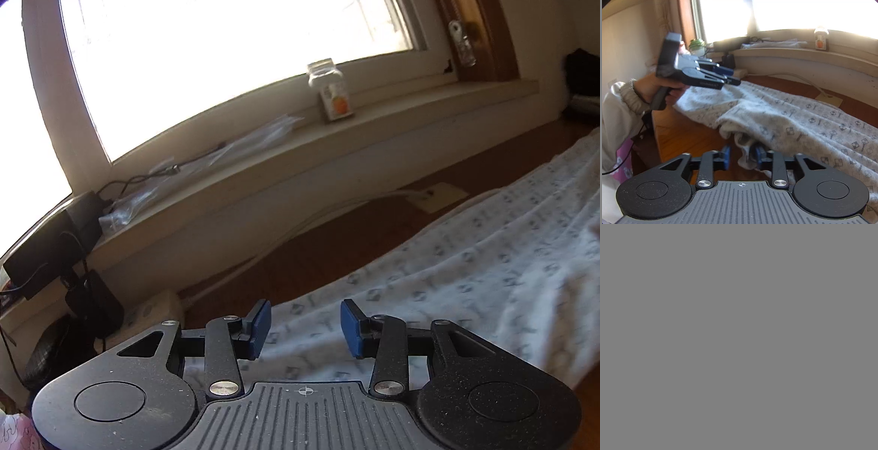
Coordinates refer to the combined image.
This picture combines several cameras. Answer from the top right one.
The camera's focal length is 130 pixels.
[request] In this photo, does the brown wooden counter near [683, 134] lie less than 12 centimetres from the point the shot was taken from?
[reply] No.
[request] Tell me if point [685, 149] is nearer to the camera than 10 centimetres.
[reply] No.
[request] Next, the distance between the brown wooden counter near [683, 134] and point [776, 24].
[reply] 55.2 centimetres.
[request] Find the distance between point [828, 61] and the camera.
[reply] 25.0 centimetres.
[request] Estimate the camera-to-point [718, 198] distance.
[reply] 4.9 centimetres.
